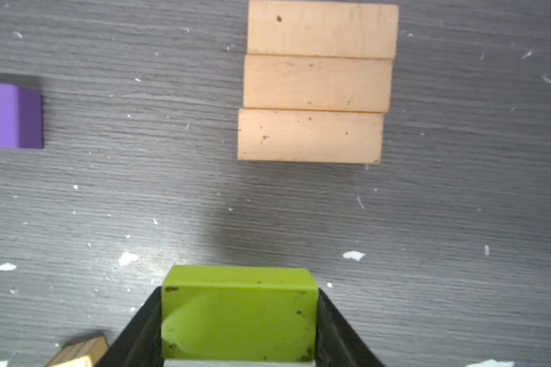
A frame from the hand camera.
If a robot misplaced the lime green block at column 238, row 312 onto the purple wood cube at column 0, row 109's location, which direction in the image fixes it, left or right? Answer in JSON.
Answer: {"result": "right"}
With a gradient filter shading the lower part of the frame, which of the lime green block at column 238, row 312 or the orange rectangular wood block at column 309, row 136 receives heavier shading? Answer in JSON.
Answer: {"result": "the lime green block"}
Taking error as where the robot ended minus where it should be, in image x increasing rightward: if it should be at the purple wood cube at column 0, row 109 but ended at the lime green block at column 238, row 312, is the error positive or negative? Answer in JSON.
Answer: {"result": "positive"}
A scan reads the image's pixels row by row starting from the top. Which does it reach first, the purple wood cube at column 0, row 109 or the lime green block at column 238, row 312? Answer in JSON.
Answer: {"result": "the purple wood cube"}
